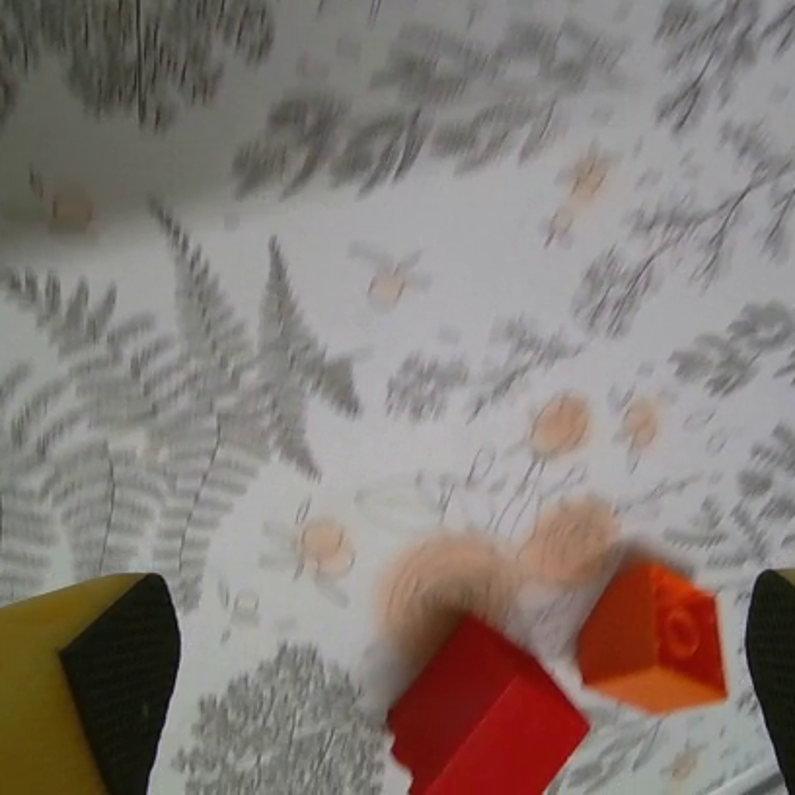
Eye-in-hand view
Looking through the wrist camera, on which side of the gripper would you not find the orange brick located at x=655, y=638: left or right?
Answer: left
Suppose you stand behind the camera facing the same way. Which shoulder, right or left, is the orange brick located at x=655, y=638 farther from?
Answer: left
